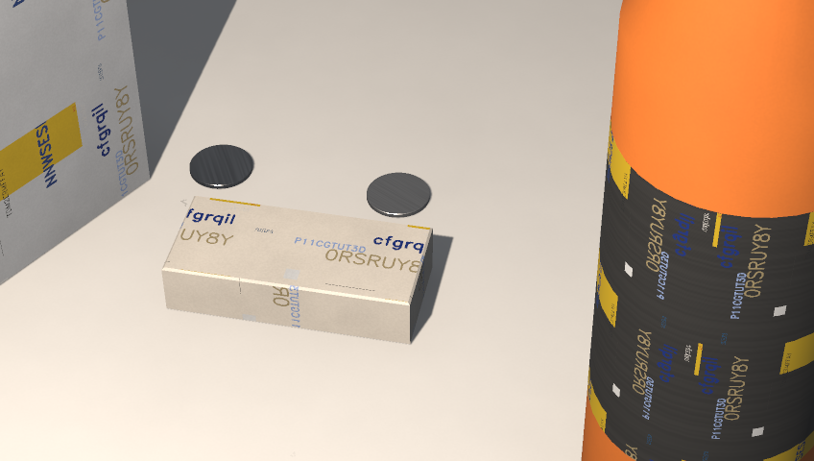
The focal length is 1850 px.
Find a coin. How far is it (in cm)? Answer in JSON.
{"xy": [221, 166], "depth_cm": 73.5}
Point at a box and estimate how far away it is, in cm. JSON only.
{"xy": [299, 269], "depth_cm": 66.4}
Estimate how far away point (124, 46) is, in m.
0.68
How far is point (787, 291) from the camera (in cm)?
51.1
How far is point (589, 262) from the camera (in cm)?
69.6
